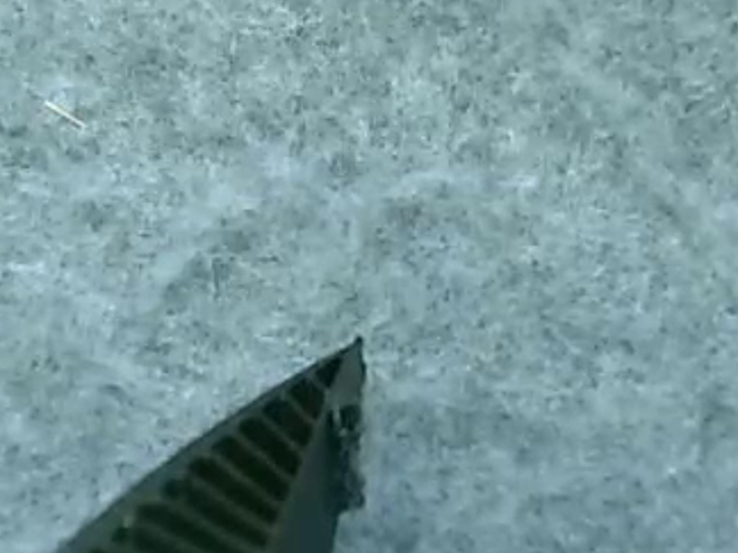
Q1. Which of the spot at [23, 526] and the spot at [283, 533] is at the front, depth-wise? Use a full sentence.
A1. Between the spot at [283, 533] and the spot at [23, 526], the nearer to the camera turns out to be the spot at [283, 533].

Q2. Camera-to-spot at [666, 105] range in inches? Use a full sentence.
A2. From the look of it, the spot at [666, 105] is 5.2 in from the camera.

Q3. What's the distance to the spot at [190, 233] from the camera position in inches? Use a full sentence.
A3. In camera coordinates, the spot at [190, 233] has a depth of 5.5 in.

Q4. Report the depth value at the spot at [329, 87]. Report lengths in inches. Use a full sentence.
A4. The range from the camera to the spot at [329, 87] is 5.4 in.

